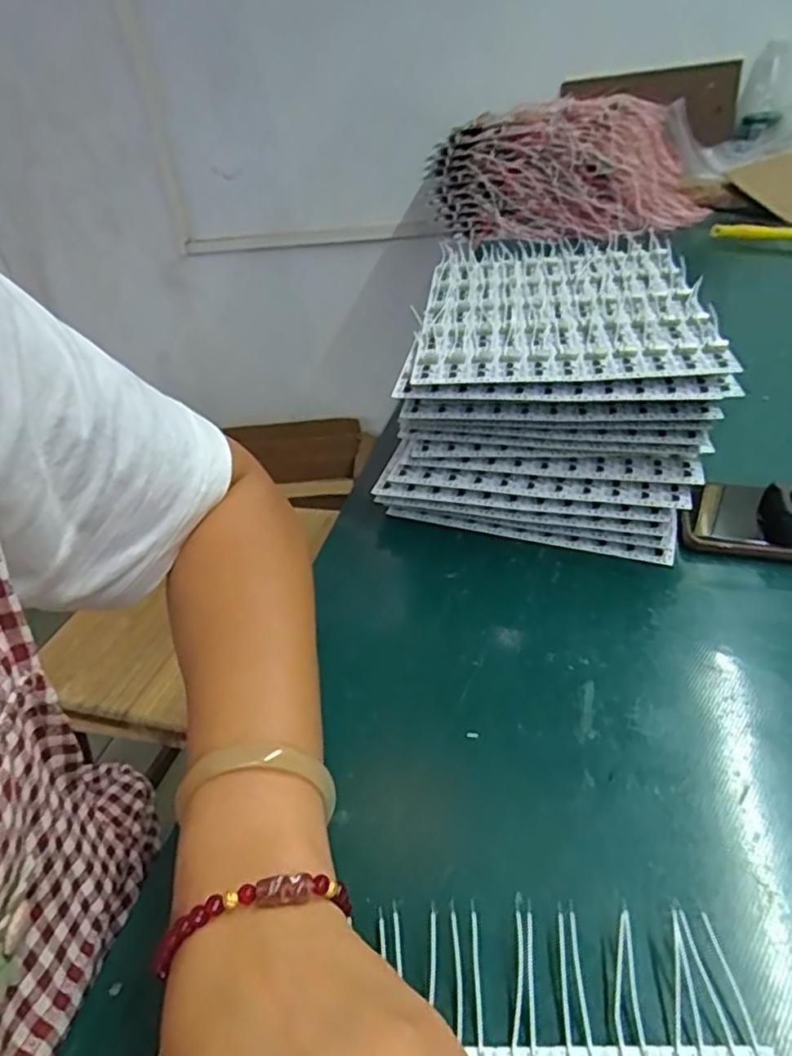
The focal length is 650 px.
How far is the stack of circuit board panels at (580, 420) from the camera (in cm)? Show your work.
Edge pixels: (391, 394), (744, 394)
Physical size ≈ 28.2 cm
Size in pixels = 744 - 391 = 353 px
Depth = focal length * physical size / size in pixels = 650 * 28.2 / 353 = 51.9 cm
